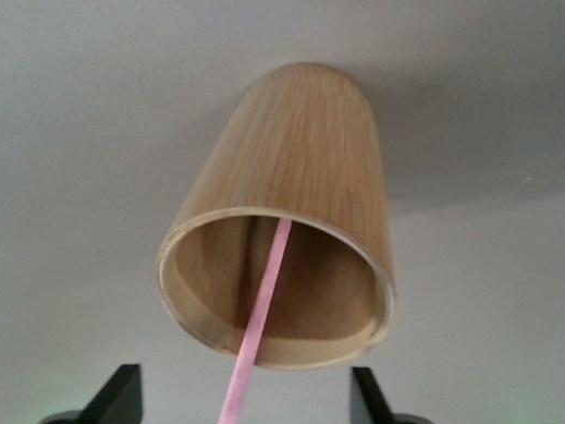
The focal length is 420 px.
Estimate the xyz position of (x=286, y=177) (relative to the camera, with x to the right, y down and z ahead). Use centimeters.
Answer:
(0.1, -1.1, 13.1)

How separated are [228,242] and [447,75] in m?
0.137

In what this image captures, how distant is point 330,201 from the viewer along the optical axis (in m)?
0.127

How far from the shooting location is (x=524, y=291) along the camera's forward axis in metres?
0.295

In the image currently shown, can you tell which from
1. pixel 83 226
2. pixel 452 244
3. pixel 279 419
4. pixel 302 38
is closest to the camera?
pixel 302 38

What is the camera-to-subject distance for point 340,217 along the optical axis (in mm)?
123

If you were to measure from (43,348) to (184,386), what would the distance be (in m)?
0.148

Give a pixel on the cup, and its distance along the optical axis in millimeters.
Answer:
(307, 140), 152 millimeters

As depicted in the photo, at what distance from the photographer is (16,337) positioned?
408 millimetres

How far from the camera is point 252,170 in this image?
136mm

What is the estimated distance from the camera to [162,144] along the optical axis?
256mm

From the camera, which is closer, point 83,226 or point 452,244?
point 452,244

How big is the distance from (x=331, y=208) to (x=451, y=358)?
0.286 meters

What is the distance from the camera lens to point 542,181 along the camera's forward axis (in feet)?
0.795

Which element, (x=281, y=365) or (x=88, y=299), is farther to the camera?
(x=88, y=299)

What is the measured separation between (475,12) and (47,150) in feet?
0.838

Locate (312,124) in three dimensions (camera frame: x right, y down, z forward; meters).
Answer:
(0.012, -0.033, 0.163)

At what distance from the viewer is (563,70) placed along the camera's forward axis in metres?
0.206

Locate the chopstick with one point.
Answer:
(247,359)
